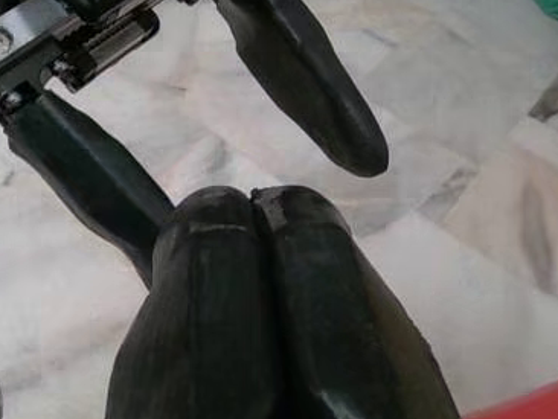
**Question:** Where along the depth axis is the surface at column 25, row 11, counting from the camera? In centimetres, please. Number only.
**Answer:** 13.9

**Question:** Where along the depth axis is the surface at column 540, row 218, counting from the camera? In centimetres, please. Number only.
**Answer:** 118.7

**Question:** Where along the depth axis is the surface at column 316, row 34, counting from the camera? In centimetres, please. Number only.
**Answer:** 17.2

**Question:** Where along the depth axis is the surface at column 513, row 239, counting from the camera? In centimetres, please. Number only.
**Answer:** 114.4

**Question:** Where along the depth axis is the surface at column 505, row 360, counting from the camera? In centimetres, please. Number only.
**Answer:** 99.4

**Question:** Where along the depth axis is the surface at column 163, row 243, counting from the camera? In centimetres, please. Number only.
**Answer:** 8.1

